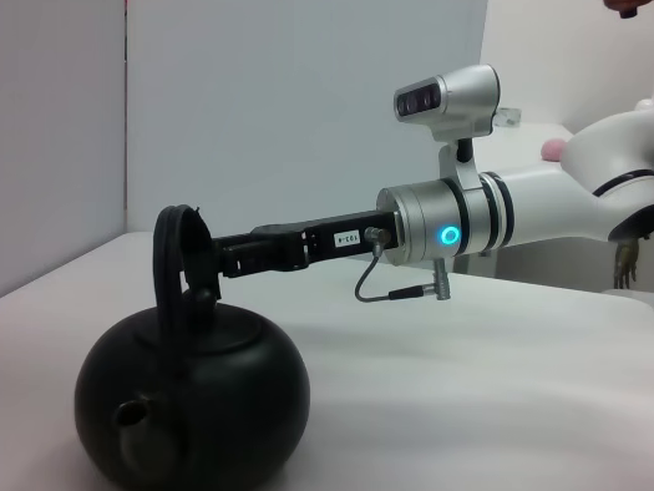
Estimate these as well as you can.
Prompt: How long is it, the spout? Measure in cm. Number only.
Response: 4.3

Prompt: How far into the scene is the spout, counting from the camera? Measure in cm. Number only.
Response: 37.7

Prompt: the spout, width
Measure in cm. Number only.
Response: 2.8

